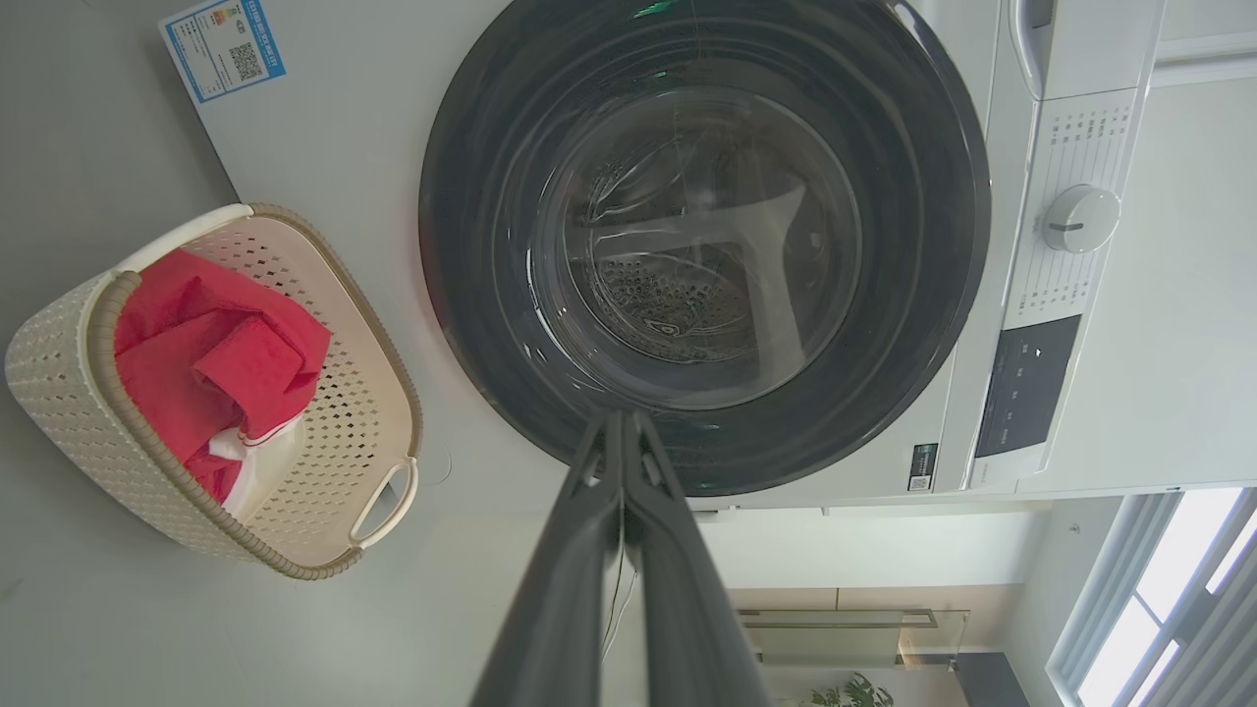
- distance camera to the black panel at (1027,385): 42.8 centimetres
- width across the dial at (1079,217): 4.9 centimetres
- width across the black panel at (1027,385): 6.4 centimetres
